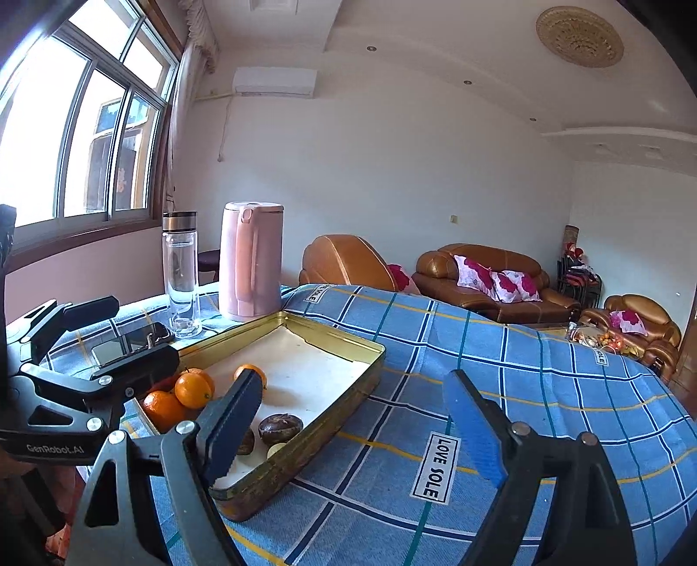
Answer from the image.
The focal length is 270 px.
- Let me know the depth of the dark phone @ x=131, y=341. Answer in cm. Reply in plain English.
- The dark phone @ x=131, y=341 has a depth from the camera of 33.3 centimetres.
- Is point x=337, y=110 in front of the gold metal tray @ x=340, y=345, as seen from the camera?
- No
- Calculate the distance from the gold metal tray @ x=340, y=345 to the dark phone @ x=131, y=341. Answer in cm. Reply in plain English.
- Going straight from the gold metal tray @ x=340, y=345 to the dark phone @ x=131, y=341 covers 36.0 centimetres.
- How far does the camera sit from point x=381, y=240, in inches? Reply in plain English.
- The z-distance from the camera to point x=381, y=240 is 105.5 inches.
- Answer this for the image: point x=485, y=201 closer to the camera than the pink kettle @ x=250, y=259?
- No
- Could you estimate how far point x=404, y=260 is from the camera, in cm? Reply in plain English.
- Looking through the camera, point x=404, y=260 is about 279.6 centimetres away.
